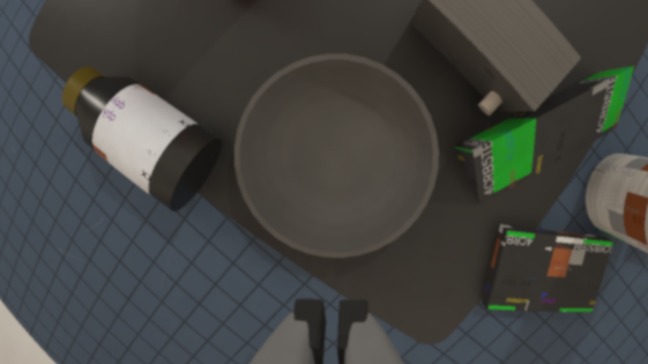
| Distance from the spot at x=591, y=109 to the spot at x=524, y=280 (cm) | 10.9 |
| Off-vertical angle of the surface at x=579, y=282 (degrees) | 90 |
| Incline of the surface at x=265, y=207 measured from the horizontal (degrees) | 60 |
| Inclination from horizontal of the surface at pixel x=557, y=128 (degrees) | 46 |
